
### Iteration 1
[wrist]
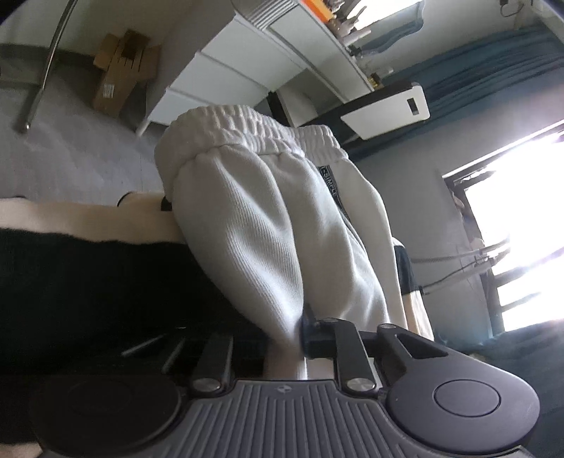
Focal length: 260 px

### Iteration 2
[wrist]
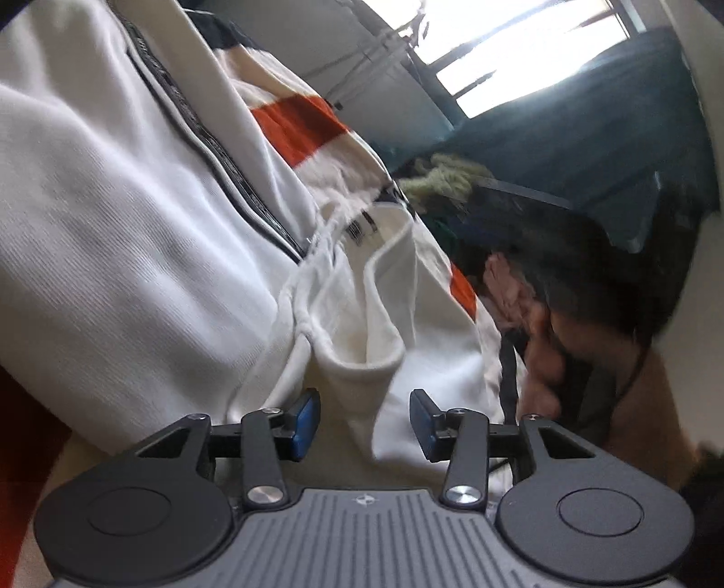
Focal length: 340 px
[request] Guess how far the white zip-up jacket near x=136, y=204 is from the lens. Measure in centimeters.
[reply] 10.9cm.
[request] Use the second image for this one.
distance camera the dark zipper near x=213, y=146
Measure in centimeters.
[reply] 20.5cm.
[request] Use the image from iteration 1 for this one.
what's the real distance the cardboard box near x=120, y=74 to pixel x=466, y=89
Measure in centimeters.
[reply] 182.3cm.
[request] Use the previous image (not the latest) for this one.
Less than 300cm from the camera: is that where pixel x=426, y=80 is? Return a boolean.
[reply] True
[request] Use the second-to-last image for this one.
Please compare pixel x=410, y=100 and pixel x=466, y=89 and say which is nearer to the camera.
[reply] Pixel x=410, y=100.
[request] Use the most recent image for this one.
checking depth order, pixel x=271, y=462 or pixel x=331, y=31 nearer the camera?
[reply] Pixel x=271, y=462.
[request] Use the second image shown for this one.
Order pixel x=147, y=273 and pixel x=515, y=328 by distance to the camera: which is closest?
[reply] Pixel x=147, y=273.
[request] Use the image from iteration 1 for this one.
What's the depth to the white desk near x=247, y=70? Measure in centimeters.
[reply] 73.4cm.
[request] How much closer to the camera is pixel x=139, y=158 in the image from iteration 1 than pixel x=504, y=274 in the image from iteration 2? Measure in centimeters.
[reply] 53.8cm.
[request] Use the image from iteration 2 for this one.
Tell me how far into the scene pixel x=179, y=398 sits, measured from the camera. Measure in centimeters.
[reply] 10.3cm.
